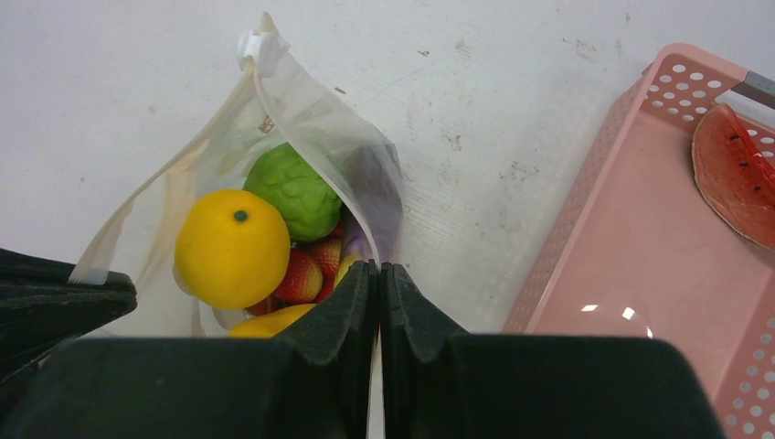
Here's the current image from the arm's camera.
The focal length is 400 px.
Query: Would the right arm have the shorter reach to the lemon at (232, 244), if arms stood at the photo's left and right edges?
Result: no
Query: Sorting the image centre and the lemon by x ascending, which comes first, the centre or the object?
Result: the object
